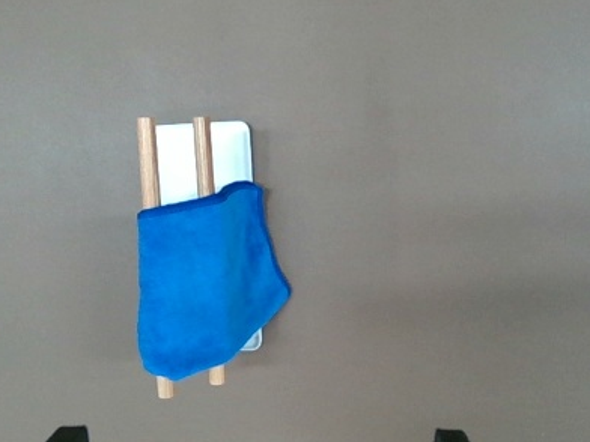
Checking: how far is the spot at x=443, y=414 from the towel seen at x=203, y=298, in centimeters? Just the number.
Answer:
30.6
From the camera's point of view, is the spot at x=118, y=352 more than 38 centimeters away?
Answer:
yes
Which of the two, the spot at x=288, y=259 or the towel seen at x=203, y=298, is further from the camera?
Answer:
spot at x=288, y=259
